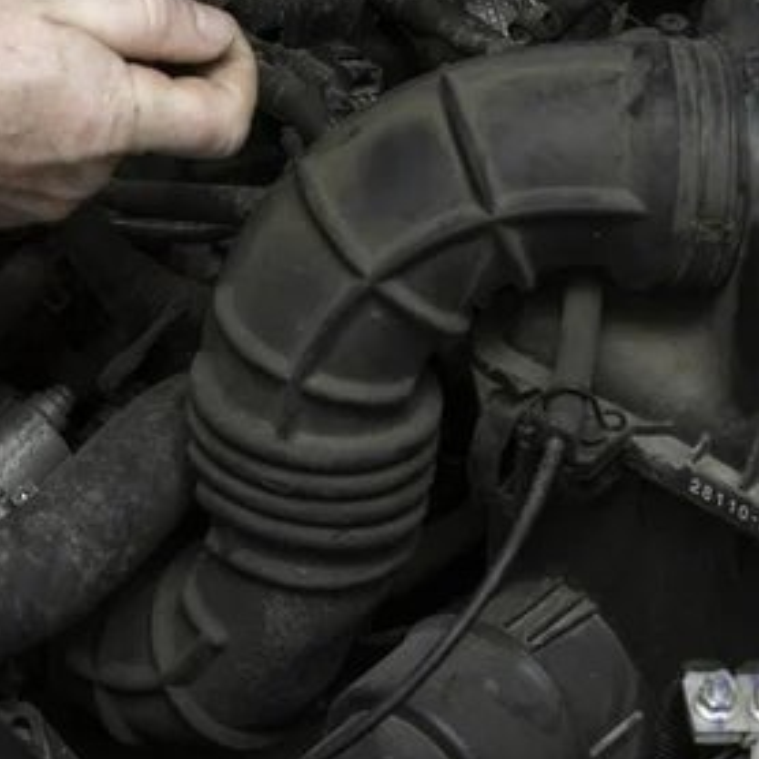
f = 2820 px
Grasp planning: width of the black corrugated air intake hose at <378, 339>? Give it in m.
The black corrugated air intake hose at <378, 339>: about 0.098 metres.
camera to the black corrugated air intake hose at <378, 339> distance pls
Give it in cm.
110.7 centimetres.
